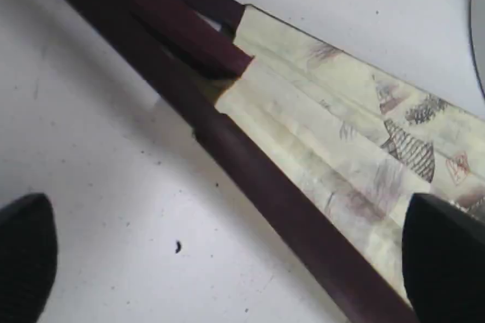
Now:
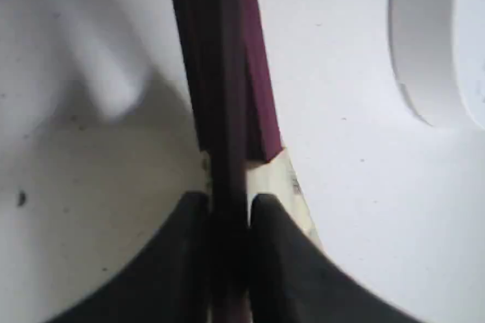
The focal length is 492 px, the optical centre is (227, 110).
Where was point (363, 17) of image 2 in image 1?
[450, 49]
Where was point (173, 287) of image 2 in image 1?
on the gripper
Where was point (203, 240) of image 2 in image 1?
on the gripper
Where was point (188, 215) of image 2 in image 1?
on the gripper
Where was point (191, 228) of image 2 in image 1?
on the gripper
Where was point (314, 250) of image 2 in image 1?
on the gripper
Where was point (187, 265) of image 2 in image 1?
on the gripper
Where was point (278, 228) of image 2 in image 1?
on the gripper
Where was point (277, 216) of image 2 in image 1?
on the gripper
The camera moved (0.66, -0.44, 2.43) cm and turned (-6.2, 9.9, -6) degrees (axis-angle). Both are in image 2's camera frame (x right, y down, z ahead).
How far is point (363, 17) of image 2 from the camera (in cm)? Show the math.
Same point in image 1: (450, 49)
Lens distortion: small
Corrected for the turn = (450, 49) rotated by (6.2, -9.9, 6) degrees = (364, 18)
Parallax in x = 364 - 363 = 1 px, too small to triangulate
Estimated depth ≈ 24.3 cm
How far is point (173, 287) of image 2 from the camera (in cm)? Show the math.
Same point in image 1: it moves with the camera, so can't triangulate
Estimated depth ≈ 7.3 cm
